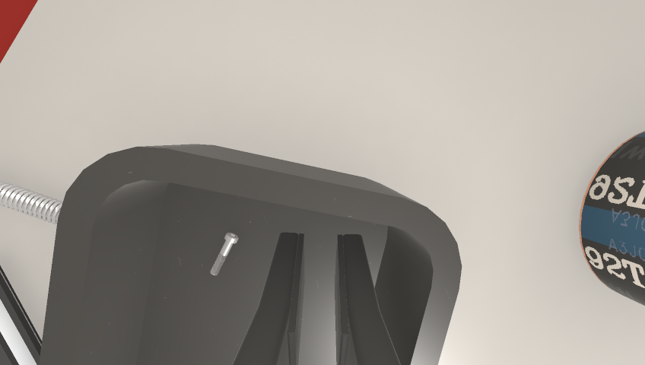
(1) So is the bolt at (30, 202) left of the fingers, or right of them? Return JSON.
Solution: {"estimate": "left"}
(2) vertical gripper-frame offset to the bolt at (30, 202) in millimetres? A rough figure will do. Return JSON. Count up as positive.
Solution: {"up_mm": 22}
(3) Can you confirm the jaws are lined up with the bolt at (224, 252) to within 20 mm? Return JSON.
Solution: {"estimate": false}
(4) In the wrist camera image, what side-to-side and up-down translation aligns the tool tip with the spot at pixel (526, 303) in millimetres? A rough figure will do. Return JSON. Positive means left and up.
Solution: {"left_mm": -89, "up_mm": -33}
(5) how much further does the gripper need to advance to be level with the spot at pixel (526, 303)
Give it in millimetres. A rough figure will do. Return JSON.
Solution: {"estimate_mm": 8}
